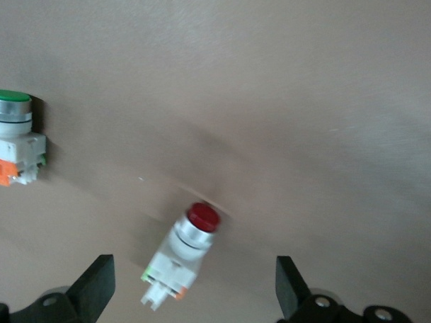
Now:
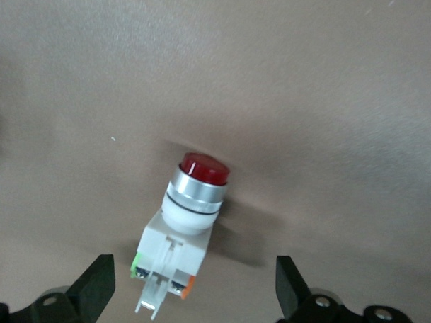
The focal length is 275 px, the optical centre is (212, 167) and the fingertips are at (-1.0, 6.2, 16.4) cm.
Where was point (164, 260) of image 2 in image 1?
[166, 274]
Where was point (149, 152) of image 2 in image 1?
[166, 192]
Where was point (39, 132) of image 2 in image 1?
[86, 164]
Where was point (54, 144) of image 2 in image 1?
[96, 174]
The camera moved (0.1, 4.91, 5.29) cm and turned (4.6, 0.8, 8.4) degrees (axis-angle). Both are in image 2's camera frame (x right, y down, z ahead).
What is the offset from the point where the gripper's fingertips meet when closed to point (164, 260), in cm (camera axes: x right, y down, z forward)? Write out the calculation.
Same point in image 1: (166, 274)
Lens distortion: small
With the camera's turn undone = (166, 274) rotated by (-4.6, -0.8, -8.4) degrees = (179, 307)
Parallax in y = 307 - 260 = 47 px
Pixels from centre = 307 - 167 = 140 px
Depth = (focal length · move down - pixels from centre · move ahead) / parallax = (275 · 4.91 - 140 · 5.29) / 47 = (1350.25 - 740.6) / 47 = 609.65 / 47 = 13.0 cm
Right of the camera = (x - centre x) · depth / focal length = (164 - 212) · 13.0 / 275 = -2.3 cm
Down from the camera = (y - centre y) · depth / focal length = (260 - 167) · 13.0 / 275 = 4.4 cm
From the fingertips = (right, down, depth) - fingertips = (-2.3, 4.4, 13.0) - (-1.0, 6.2, 16.4) = (-1.3, -1.8, -3.4) cm
Between the fingers? no
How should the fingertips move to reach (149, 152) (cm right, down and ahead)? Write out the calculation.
Same point in image 1: (166, 192)
Lens distortion: small
With the camera's turn undone = (166, 192) rotated by (-4.6, -0.8, -8.4) degrees = (167, 221)
Parallax in y = 221 - 152 = 69 px
Pixels from centre = 221 - 167 = 54 px
Depth = (focal length · move down - pixels from centre · move ahead) / parallax = (275 · 4.91 - 54 · 5.29) / 69 = (1350.25 - 285.66) / 69 = 1064.59 / 69 = 15.4 cm
Right of the camera = (x - centre x) · depth / focal length = (149 - 212) · 15.4 / 275 = -3.5 cm
Down from the camera = (y - centre y) · depth / focal length = (152 - 167) · 15.4 / 275 = -0.8 cm
From the fingertips = (right, down, depth) - fingertips = (-3.5, -0.8, 15.4) - (-1.0, 6.2, 16.4) = (-2.5, -7.0, -1.0) cm
Between the fingers? no
